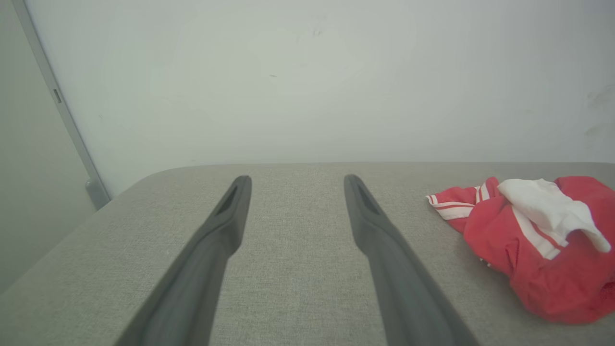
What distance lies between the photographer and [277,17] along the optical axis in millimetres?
527

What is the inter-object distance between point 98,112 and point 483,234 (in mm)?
919

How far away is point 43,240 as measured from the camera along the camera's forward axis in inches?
23.81

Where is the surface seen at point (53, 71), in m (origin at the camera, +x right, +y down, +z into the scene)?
(-0.689, -0.264, 0.607)

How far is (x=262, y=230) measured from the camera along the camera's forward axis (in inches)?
12.27

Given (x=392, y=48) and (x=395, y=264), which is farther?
(x=392, y=48)

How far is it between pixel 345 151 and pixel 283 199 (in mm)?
343

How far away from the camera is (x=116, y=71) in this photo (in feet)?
1.983

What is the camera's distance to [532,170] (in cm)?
43.4

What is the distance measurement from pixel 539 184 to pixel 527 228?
0.301ft

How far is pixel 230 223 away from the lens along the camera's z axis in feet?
0.256

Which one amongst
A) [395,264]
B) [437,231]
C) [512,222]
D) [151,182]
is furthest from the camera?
[151,182]

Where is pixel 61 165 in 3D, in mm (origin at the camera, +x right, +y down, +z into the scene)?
(-700, -6, 650)

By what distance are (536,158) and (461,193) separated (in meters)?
0.531

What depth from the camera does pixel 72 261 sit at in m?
0.292

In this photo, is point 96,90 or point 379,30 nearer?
point 379,30

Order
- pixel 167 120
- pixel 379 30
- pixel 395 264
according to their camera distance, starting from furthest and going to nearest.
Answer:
1. pixel 167 120
2. pixel 379 30
3. pixel 395 264

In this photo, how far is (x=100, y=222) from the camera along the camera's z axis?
36.5 cm

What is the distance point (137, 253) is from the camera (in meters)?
0.292

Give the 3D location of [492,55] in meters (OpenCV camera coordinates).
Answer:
(0.443, -0.262, 0.530)

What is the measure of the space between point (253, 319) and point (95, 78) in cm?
76.1

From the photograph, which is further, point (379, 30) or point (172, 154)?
point (172, 154)

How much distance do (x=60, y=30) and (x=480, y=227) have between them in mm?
961
